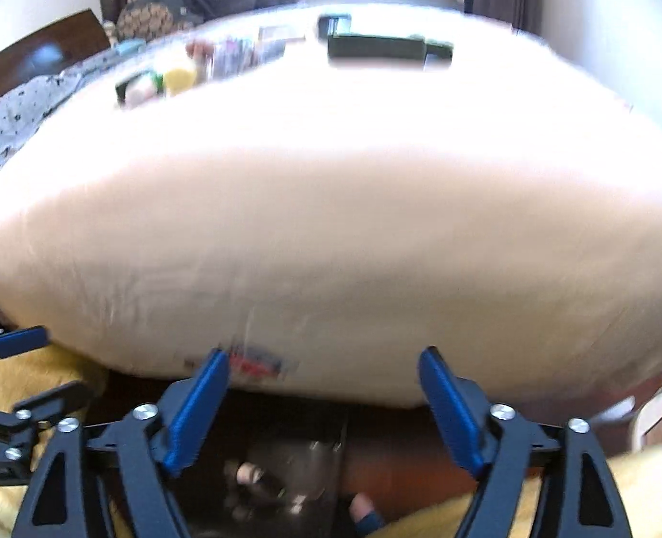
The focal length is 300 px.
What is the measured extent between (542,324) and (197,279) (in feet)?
0.619

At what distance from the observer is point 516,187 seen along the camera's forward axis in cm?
11.1

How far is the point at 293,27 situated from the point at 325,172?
1.108ft

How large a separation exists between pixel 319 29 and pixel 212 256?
1.080 ft

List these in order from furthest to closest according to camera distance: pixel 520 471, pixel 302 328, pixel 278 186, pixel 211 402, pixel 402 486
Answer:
pixel 402 486
pixel 302 328
pixel 278 186
pixel 211 402
pixel 520 471

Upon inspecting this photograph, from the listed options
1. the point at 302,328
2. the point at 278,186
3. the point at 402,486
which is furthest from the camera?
the point at 402,486

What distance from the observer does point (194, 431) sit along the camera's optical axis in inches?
2.75

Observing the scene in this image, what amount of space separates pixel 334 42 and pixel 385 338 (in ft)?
0.720

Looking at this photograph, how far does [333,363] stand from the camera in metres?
0.185

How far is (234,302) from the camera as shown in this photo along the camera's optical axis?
14.8 cm

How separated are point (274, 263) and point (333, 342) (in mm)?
60

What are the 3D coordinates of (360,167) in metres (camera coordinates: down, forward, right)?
(-0.044, 0.121, 0.013)

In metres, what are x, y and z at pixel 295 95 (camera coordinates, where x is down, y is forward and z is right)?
(-0.107, 0.159, -0.021)

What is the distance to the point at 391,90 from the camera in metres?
0.155

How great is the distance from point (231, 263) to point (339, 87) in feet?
0.414

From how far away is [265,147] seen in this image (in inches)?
5.12

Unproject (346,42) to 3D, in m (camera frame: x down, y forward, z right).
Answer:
(-0.178, 0.182, 0.014)

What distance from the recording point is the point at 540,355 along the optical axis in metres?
0.158

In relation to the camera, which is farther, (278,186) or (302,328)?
(302,328)

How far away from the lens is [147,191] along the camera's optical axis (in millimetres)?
133

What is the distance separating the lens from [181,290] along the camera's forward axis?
0.147 meters

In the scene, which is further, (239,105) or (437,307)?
(239,105)

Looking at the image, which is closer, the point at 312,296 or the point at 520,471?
the point at 520,471
